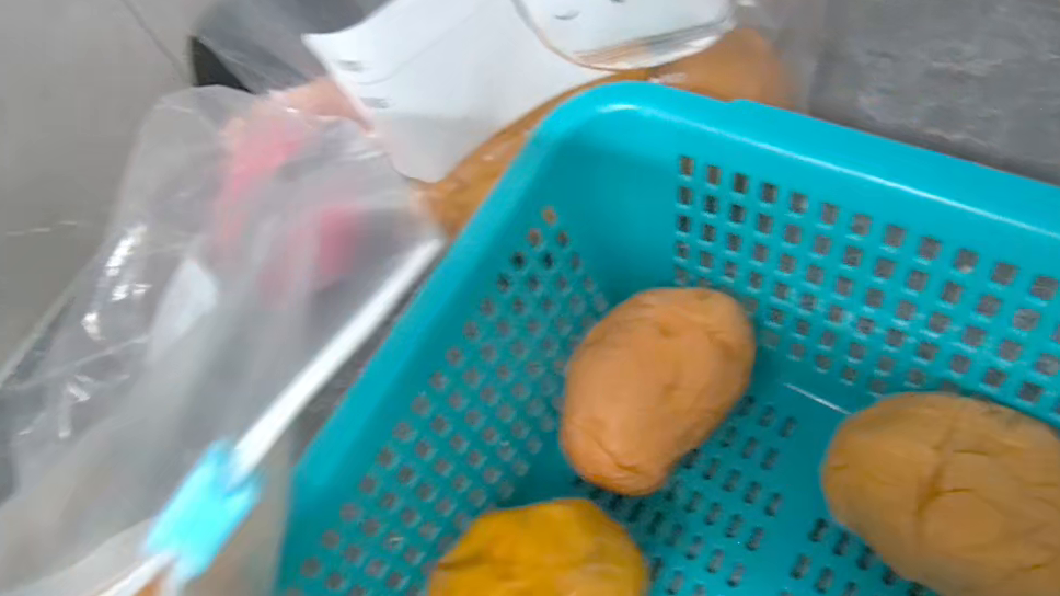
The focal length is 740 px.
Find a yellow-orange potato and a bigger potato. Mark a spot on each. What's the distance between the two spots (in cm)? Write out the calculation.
Yellow-orange potato: at (959, 483), depth ~ 22.4 cm
Bigger potato: at (659, 369), depth ~ 27.4 cm
Difference across the image ~ 8.6 cm
Depth difference = 27.4 - 22.4 = 5.0 cm
Total distance = sqrt(difference across the image**2 + depth difference**2) = sqrt(8.6**2 + 5.0**2) = 9.9 cm
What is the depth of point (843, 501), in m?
0.25
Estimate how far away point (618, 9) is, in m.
0.24
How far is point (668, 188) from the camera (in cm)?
27.5
